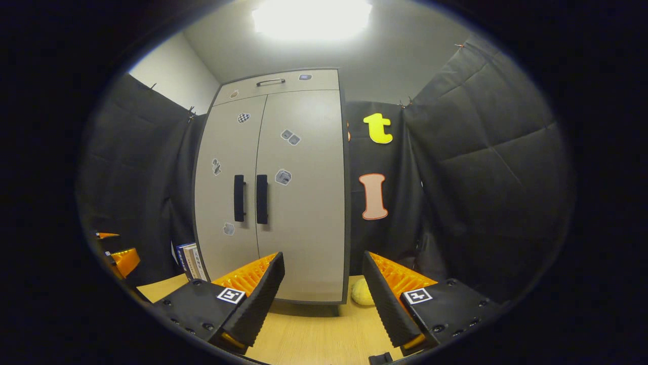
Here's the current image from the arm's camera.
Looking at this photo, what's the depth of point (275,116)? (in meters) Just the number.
0.450

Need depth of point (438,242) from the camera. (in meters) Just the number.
0.705

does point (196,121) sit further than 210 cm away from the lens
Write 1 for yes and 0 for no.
0

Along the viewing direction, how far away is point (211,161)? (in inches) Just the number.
17.1

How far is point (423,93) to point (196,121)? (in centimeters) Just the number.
180.3

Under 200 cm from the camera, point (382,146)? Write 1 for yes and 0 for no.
1

